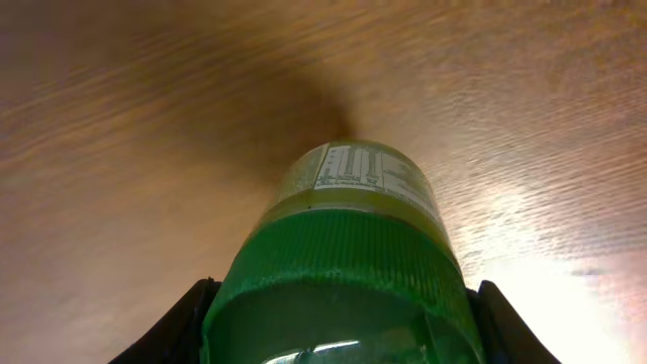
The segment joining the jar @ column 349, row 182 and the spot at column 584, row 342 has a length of 23cm.
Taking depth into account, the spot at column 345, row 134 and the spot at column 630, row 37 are 14cm apart.
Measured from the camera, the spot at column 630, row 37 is 16cm away.
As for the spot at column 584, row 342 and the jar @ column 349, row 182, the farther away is the spot at column 584, row 342.
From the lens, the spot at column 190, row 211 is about 19cm away.
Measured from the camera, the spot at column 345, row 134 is 17cm away.
